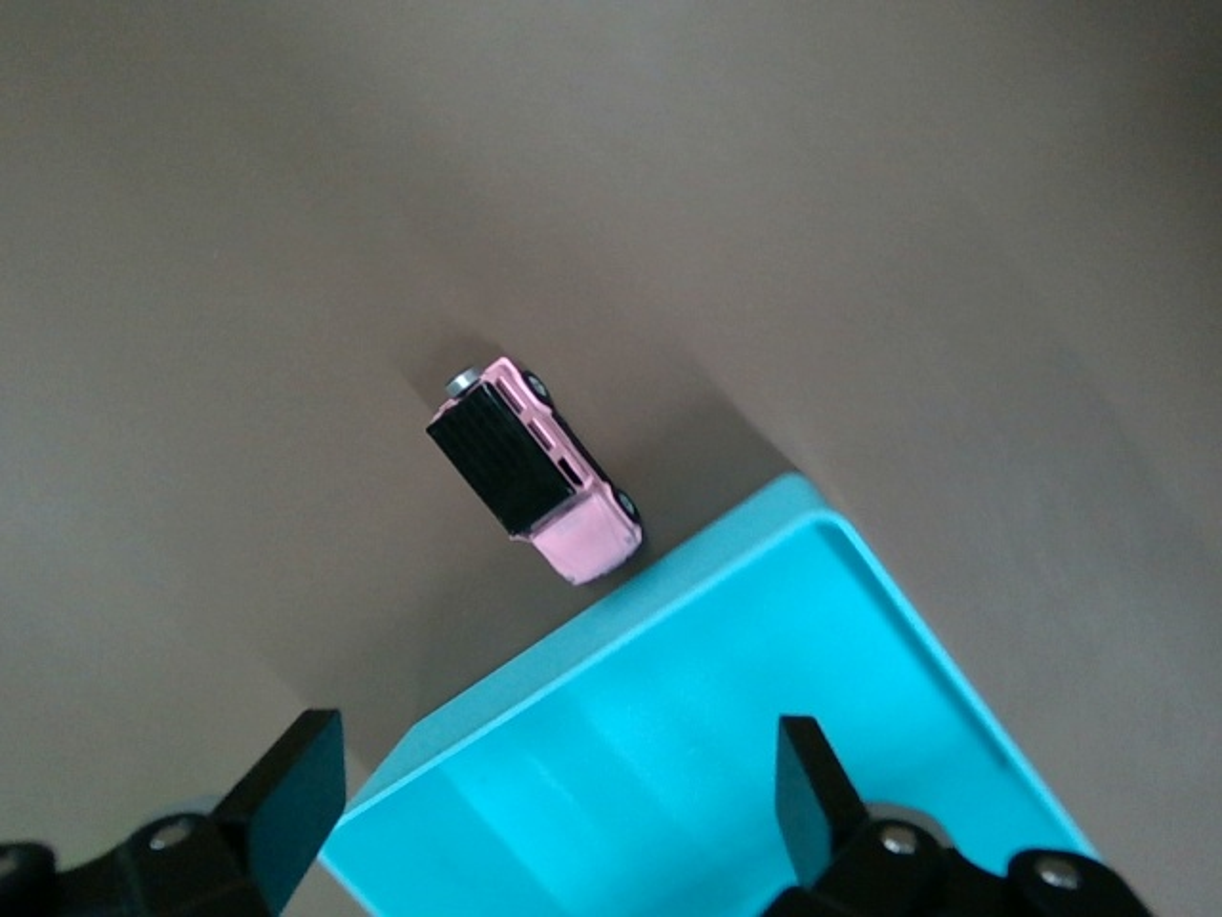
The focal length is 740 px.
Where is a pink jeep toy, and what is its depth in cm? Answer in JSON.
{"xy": [499, 428], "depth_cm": 36.2}
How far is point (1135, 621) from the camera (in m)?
0.40
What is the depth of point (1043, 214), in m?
0.35
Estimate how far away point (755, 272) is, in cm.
37.3
